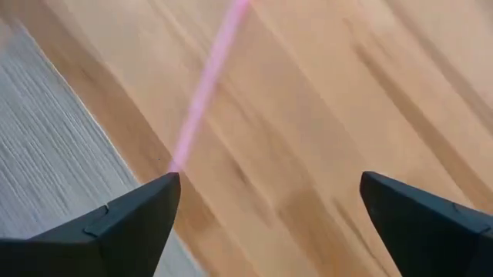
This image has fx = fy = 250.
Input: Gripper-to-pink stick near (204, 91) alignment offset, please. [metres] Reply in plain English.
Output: The gripper is lined up with the pink stick near (204, 91) once it moves 0.050 metres left and 0.019 metres up.
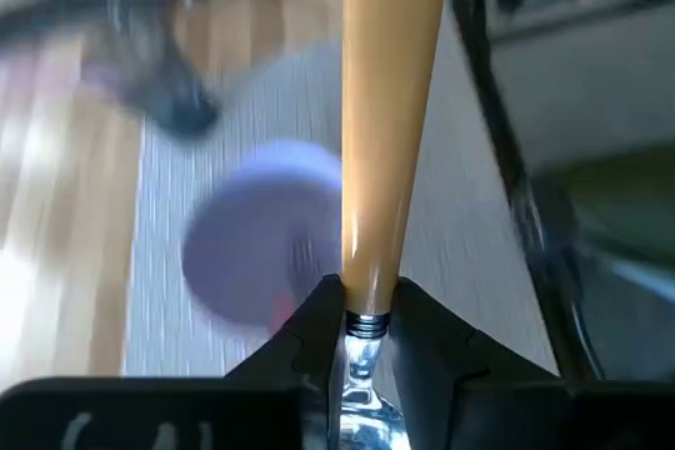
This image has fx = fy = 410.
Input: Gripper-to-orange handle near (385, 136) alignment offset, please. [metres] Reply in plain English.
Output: The gripper is lined up with the orange handle near (385, 136) once it moves 0.000 metres right and 0.045 metres up.
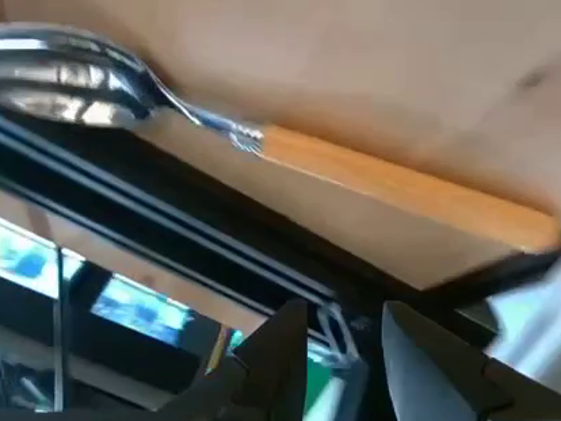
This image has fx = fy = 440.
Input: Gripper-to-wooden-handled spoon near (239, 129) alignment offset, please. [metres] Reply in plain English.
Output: The gripper is lined up with the wooden-handled spoon near (239, 129) once it moves 0.036 metres left and 0.042 metres up.
